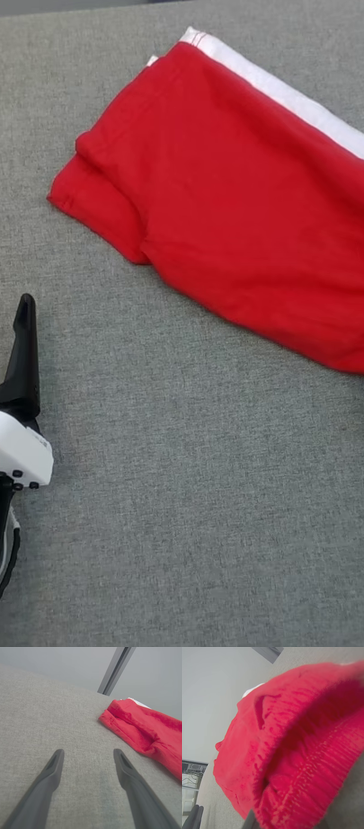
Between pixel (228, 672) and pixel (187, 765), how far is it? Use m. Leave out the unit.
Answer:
0.938
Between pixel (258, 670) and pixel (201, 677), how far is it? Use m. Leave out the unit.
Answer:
0.220
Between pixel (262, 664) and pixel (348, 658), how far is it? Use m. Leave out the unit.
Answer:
0.449
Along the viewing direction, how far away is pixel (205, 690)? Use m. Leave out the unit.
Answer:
0.544
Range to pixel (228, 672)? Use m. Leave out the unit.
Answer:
0.494
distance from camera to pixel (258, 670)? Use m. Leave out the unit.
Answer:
0.493
